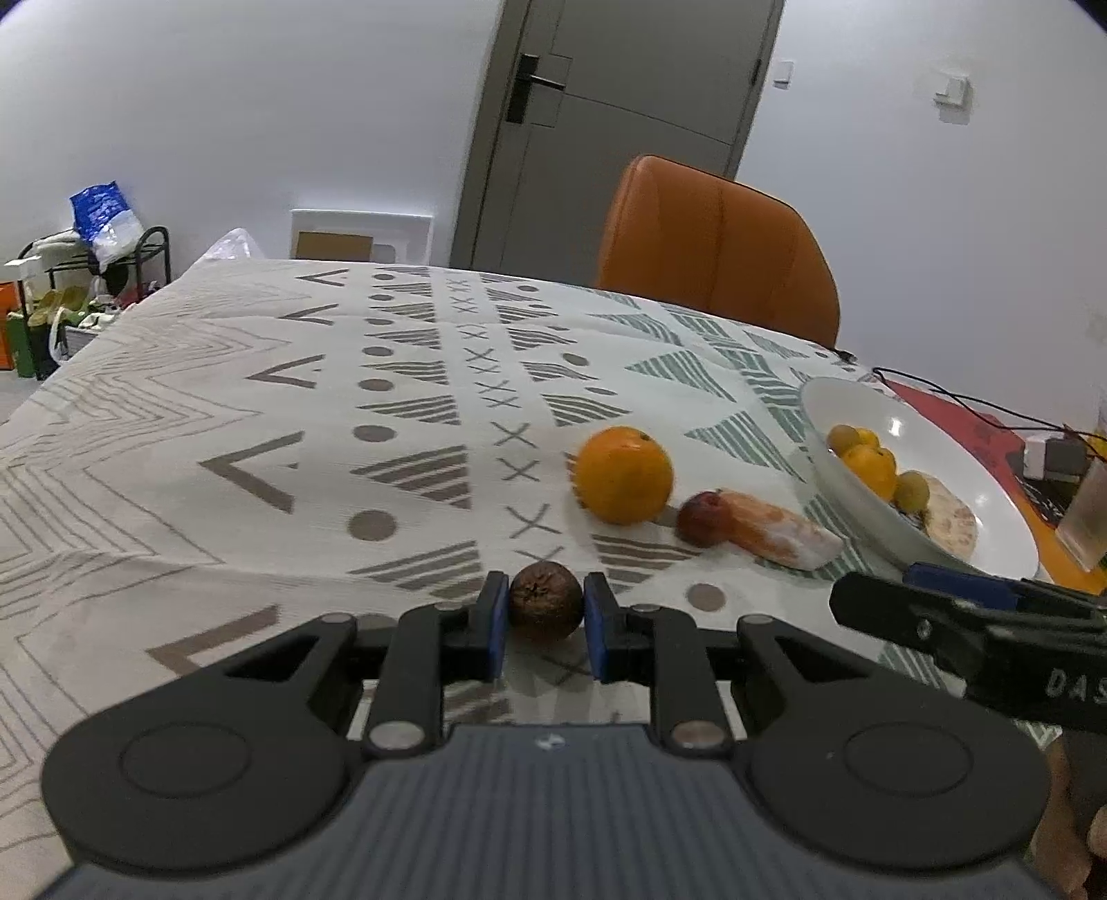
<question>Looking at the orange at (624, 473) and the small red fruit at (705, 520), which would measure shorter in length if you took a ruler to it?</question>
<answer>The small red fruit.</answer>
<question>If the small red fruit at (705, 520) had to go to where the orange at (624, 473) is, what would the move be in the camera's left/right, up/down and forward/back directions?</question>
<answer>Left: 3.7 cm, up: 2.0 cm and back: 0.8 cm.</answer>
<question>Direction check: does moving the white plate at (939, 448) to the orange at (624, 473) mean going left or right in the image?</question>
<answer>Left.</answer>
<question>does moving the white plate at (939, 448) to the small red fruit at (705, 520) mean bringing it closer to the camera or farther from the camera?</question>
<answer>Closer.</answer>
